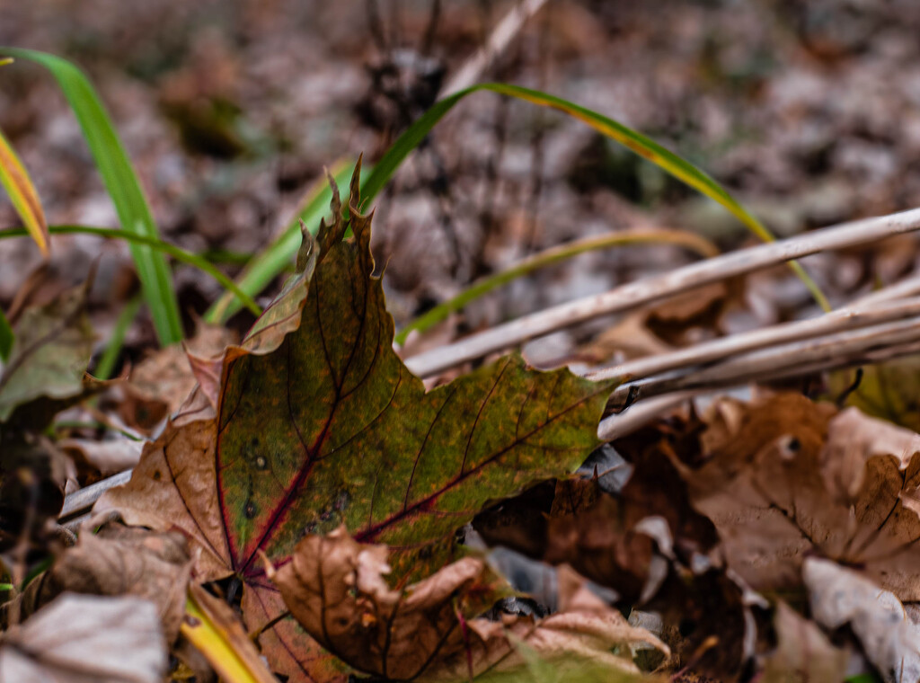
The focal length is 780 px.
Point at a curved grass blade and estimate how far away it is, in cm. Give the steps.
Position in the image: (597, 123)
Endpoints: (420, 119), (825, 297)
Size in pixels = sqrt((825 - 420)^2 + (297 - 119)^2) = 442 px
Physical size ≈ 12.5 cm
Distance = focal length * physical size / size in pixels = 780 * 12.5 / 442 = 22.1 cm
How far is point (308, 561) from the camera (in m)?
0.13
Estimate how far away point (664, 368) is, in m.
0.20
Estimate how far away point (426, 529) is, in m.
0.15
